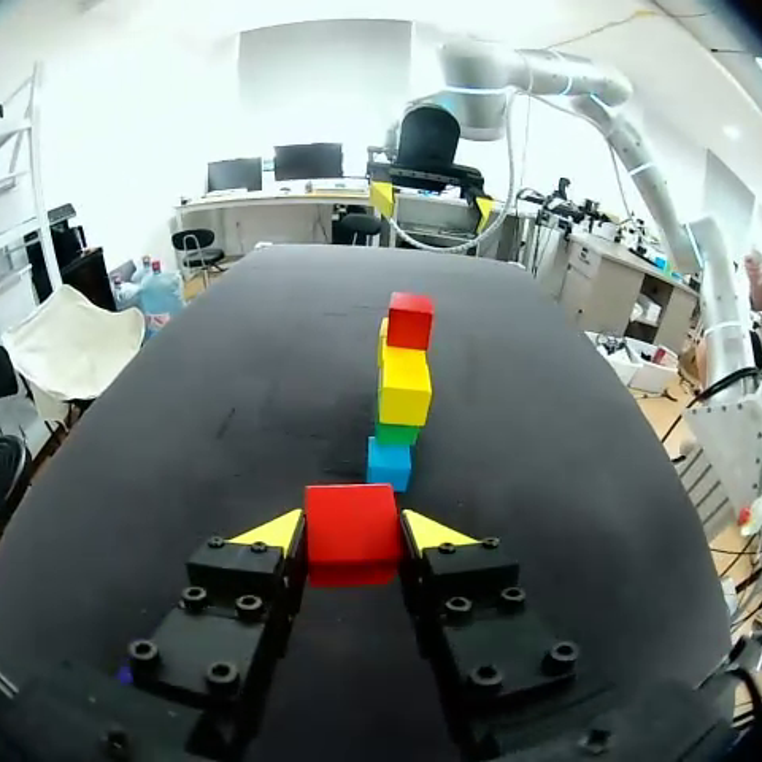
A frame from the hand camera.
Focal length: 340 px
Hey, can you tell me whether the blue cube at [388, 459] is closer to the camera or farther from it than the red cube at [353, 519]? -> farther
Would the yellow cube at [405, 384] be narrow enough for fingers opened to 70 millimetres? (Y/N) -> Y
To head to the red cube at [353, 519], should the yellow cube at [405, 384] move down or up in the image? -> down
